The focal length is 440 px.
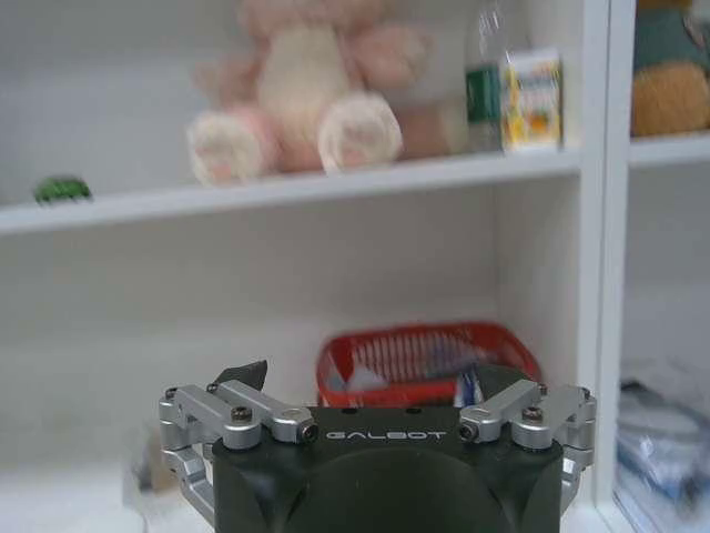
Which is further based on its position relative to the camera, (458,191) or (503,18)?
(458,191)

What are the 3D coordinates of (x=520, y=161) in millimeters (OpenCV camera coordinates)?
(139, -88, 351)

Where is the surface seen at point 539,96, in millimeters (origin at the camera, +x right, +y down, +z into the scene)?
(163, -149, 369)

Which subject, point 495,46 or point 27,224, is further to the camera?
point 495,46

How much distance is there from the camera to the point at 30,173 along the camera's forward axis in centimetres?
59.6

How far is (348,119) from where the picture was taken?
360 millimetres

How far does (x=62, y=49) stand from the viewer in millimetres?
558

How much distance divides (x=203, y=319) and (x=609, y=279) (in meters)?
0.522

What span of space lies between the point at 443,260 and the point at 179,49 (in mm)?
449

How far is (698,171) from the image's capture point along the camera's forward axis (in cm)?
58.1

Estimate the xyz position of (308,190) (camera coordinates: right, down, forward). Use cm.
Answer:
(-3.3, -6.5, 35.8)

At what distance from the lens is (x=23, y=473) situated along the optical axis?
0.583 meters

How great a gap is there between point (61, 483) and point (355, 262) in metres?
0.479

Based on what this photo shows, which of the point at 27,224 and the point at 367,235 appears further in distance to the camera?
the point at 367,235

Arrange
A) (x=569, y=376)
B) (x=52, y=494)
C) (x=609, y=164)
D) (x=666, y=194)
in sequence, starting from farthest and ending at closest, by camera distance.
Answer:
(x=666, y=194) → (x=52, y=494) → (x=569, y=376) → (x=609, y=164)

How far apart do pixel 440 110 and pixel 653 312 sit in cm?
44.2

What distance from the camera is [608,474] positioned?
417 millimetres

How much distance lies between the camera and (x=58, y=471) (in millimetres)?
579

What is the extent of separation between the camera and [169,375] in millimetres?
665

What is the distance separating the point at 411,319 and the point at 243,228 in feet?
0.903

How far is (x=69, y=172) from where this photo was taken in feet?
1.952

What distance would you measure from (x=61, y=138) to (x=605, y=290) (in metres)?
0.677

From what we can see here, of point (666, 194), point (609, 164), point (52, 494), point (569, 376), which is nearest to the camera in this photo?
point (609, 164)
